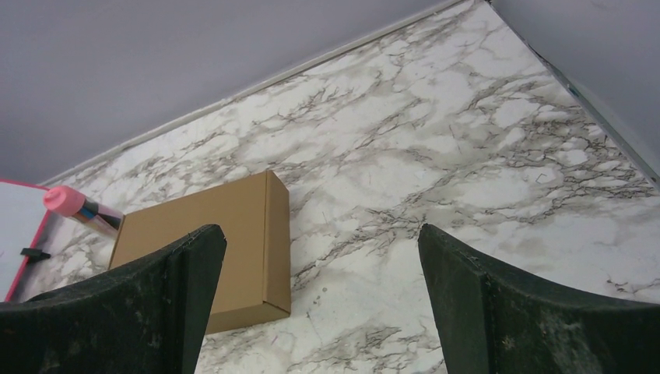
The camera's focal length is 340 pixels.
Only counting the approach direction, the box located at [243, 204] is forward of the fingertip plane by 7.5 inches.
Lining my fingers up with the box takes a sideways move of 4.4 inches left.
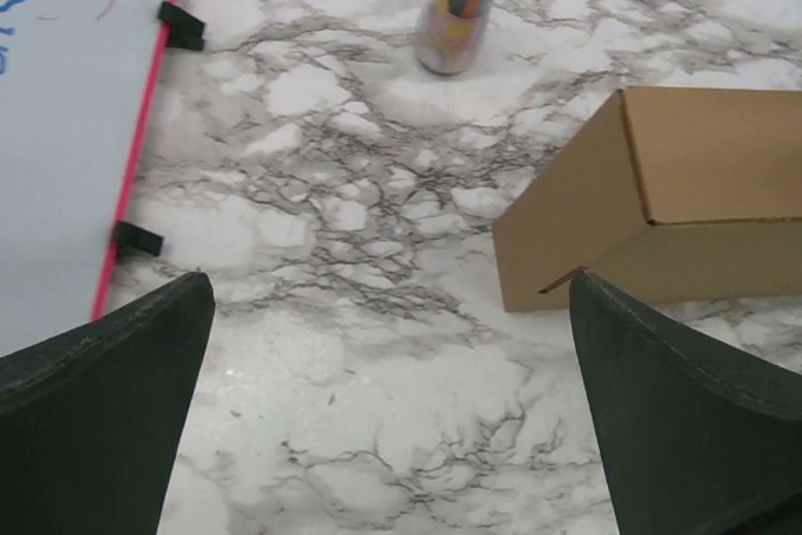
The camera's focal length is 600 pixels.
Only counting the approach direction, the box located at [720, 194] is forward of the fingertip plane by 2.8 inches.
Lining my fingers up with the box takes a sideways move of 5.0 inches right.
